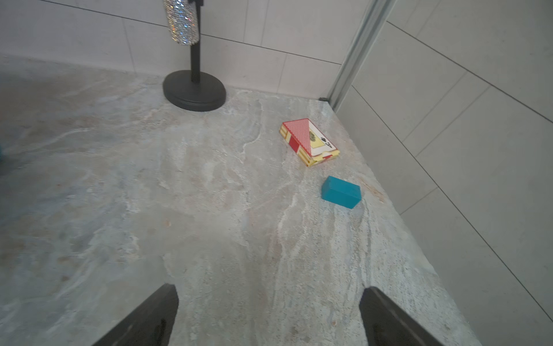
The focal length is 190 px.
**Question:** depth from camera for the black stand at (x=193, y=89)
Give it in meters. Roughly is fine.
**Answer:** 0.37 metres

**Question:** What vertical correction in the tool frame aligns the tool tip with the black stand at (x=193, y=89), in meters? Roughly is fine.
**Answer:** up by 0.06 metres

**Question:** Compute the distance along the gripper's forward axis from the finger tips to the small teal block at (x=340, y=192). Give it in meters. Roughly is fine.
**Answer:** 0.19 metres

**Question:** Work out how far left or right the small teal block at (x=340, y=192) is from the claw. Give it in meters. Roughly is fine.
**Answer:** right by 0.10 metres

**Question:** The black stand at (x=193, y=89), left or right of the fingertips, and how much, in meters? Roughly is fine.
**Answer:** left by 0.15 metres

